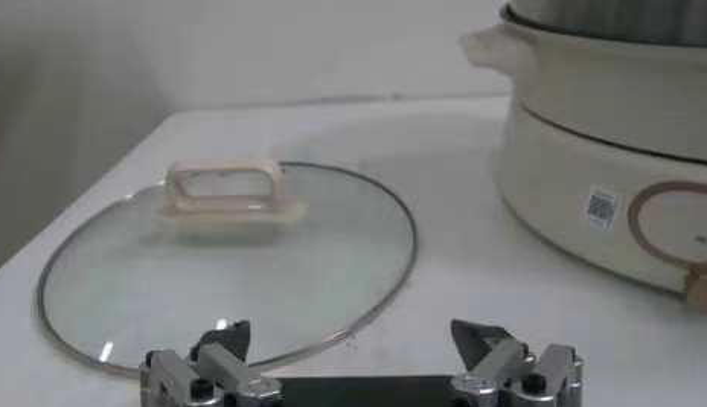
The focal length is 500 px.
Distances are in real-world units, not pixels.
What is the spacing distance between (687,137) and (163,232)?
366 millimetres

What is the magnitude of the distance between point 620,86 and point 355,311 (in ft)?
0.65

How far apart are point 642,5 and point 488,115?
372mm

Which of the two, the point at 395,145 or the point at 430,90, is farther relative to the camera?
the point at 430,90

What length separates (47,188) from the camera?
78.1 cm

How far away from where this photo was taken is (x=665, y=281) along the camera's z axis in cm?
30.3

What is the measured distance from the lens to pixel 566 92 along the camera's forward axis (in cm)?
31.1

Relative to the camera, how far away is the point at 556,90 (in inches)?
12.51

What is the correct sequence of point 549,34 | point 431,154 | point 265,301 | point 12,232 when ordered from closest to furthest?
point 549,34 < point 265,301 < point 431,154 < point 12,232

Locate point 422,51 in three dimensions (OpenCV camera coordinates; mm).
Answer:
(91, -203, 676)

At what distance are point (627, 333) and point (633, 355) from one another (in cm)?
1.8

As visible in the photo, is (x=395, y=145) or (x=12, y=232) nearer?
(x=395, y=145)

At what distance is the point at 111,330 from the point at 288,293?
0.378 ft

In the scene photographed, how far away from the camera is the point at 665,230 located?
291mm

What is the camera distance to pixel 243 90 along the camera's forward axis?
706mm

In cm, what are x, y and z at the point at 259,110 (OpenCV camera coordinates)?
(-13.2, -13.0, 70.0)

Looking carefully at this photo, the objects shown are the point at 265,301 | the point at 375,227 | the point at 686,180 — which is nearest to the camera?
the point at 686,180

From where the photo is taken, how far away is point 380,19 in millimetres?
658

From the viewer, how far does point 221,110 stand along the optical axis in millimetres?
710

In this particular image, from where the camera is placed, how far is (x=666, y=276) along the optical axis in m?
0.30

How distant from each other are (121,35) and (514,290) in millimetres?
619

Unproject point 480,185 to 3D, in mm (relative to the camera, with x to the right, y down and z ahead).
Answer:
(116, -17, 465)
